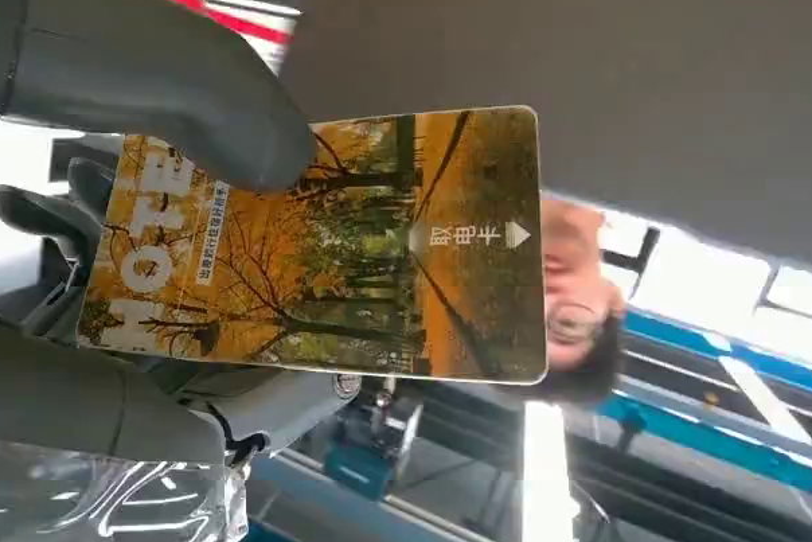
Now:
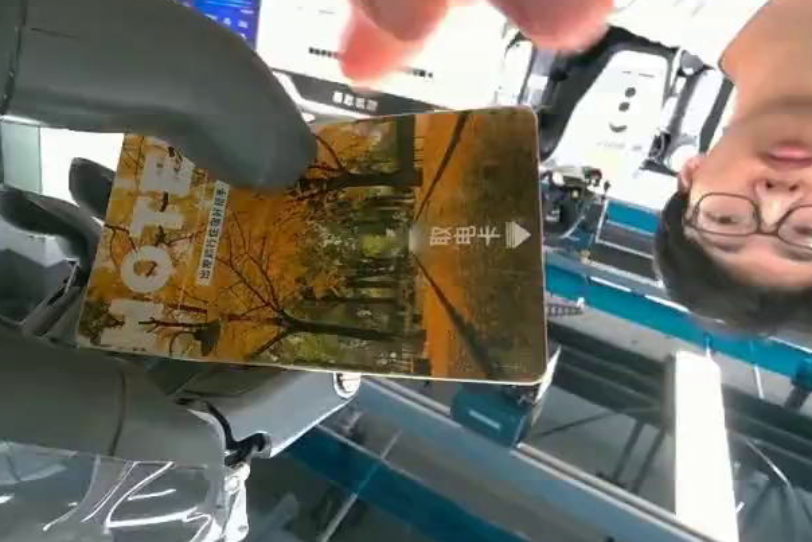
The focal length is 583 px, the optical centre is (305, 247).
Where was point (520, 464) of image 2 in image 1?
[387, 516]
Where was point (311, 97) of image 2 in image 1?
hidden
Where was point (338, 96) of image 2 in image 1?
hidden
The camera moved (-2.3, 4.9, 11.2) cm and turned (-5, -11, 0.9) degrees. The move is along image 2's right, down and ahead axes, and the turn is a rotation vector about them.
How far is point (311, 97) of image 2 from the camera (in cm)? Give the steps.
In image 1: hidden, so can't triangulate
Depth by eye ≈ 780.1 cm
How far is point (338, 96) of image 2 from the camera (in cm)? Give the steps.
In image 1: hidden, so can't triangulate
Depth by eye ≈ 761.0 cm
